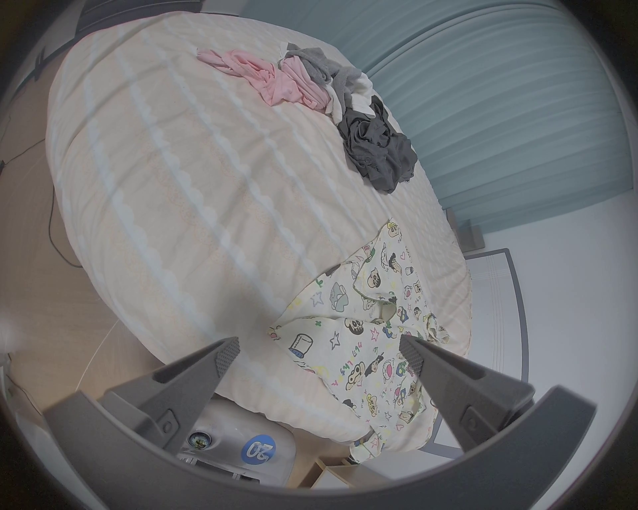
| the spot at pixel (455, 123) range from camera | 0.863 metres. |
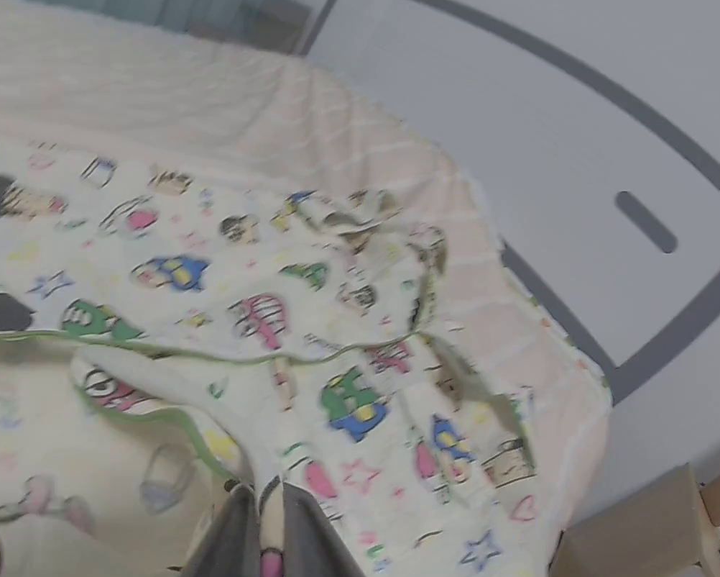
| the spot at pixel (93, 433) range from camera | 0.135 metres. |
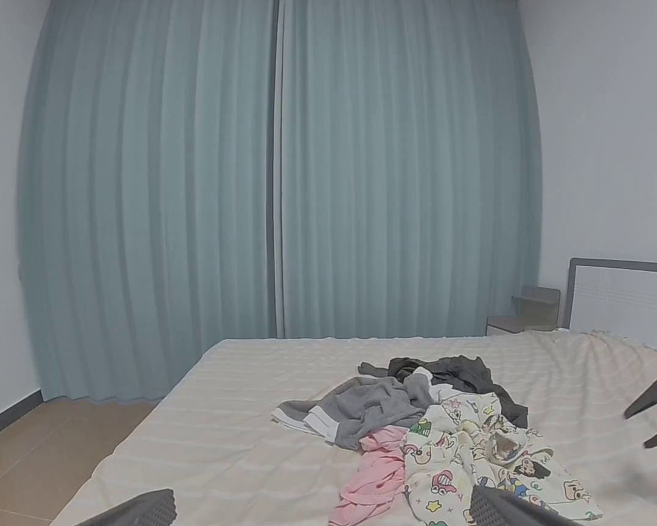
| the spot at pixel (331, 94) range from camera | 1.739 metres. |
